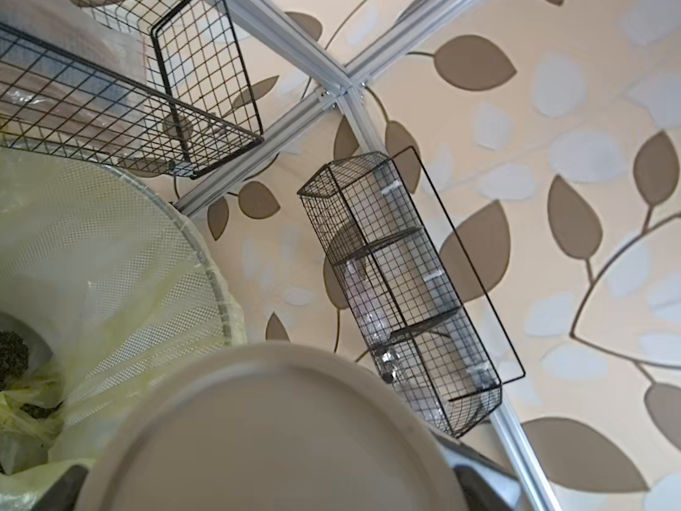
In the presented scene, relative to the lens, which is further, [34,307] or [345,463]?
[34,307]

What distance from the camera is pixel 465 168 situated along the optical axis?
0.657m

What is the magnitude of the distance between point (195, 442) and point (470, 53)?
26.77 inches

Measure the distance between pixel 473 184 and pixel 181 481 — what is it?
2.066 feet

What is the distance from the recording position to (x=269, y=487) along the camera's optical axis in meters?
0.085

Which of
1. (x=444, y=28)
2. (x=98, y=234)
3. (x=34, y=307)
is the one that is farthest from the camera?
(x=444, y=28)

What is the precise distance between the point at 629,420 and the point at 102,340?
26.19 inches

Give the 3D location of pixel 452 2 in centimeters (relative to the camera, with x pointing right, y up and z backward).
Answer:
(15.4, 34.3, -63.1)

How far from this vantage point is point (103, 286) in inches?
15.70

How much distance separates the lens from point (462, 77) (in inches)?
25.71

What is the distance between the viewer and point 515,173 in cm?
63.5

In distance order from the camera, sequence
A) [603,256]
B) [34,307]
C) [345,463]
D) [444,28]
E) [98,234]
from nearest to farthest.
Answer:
[345,463], [98,234], [34,307], [603,256], [444,28]

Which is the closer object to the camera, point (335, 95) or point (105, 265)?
point (105, 265)

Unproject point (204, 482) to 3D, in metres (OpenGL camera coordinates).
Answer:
(-0.029, -0.045, -0.083)

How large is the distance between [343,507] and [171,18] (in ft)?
1.386

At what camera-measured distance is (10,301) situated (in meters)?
0.399

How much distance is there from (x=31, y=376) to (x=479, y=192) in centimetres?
64.2

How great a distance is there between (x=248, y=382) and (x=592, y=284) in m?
0.626

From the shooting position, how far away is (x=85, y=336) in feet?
1.385

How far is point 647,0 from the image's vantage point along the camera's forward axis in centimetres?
57.9

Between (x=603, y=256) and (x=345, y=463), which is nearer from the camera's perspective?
(x=345, y=463)

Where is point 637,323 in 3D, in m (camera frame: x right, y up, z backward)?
(0.369, -0.082, -0.597)

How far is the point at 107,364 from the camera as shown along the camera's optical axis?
1.356ft
